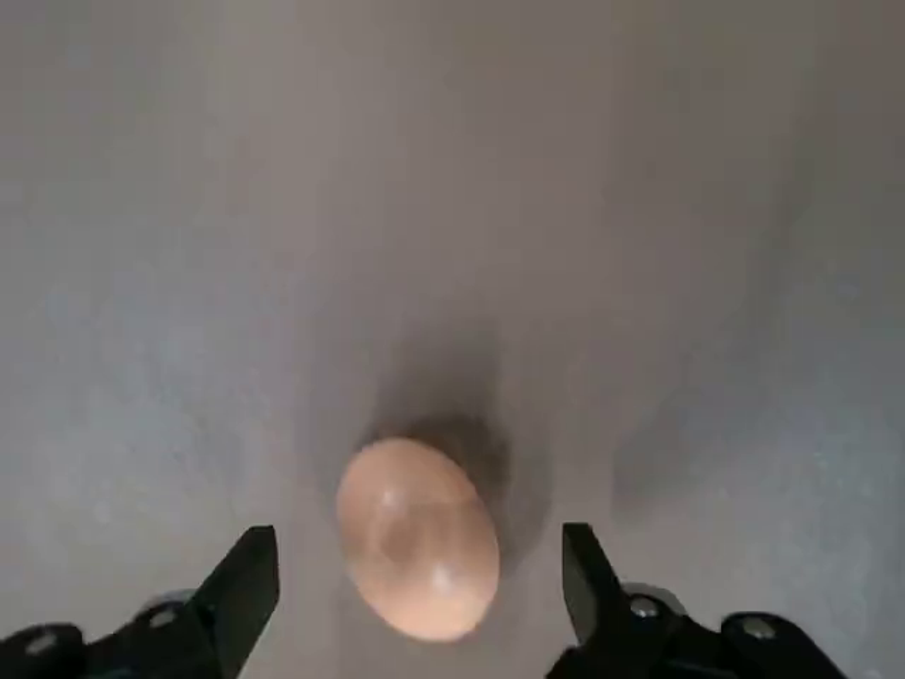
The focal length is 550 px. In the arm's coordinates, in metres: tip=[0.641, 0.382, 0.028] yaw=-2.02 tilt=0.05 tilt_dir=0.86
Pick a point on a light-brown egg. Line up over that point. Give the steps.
Light-brown egg: at (419, 536)
Spot straight below the gripper: (424, 533)
Gap right in the picture ≈ -0.001 m
Gap up in the picture ≈ 0.002 m
Picture right, in the arm's axes = (cos(yaw), sin(yaw)) = (cos(-2.02), sin(-2.02)) = (-0.434, -0.901)
Picture up, in the arm's axes = (-sin(yaw), cos(yaw)) = (0.901, -0.434)
Move = gap right × picture right + gap up × picture up = -0.001 × (-0.434, -0.901) + 0.002 × (0.901, -0.434) = (0.002, 0.000) m
New position = tip + move = (0.641, 0.382) + (0.002, 0.000) = (0.643, 0.382) m
Distance to move = √(0.002² + 0.000²) = 0.002 m
Already lined up (within 0.02 m)? 0.002 < 0.02, so yes
